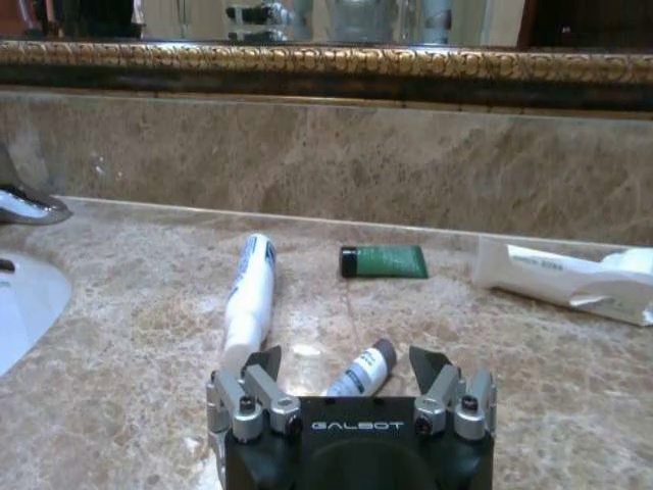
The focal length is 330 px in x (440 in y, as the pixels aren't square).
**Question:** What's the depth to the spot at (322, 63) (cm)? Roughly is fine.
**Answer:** It's roughly 41 centimeters from the lens.

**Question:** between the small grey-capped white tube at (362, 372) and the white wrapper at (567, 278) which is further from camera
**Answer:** The white wrapper, by depth.

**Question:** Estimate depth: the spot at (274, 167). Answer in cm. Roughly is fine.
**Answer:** The spot at (274, 167) sits about 48 centimeters away.

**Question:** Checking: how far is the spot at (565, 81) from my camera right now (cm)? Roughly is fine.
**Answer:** 39 centimeters, roughly.

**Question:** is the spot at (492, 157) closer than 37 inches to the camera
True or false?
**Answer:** True.

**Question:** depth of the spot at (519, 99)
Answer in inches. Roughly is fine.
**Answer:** About 16 inches.

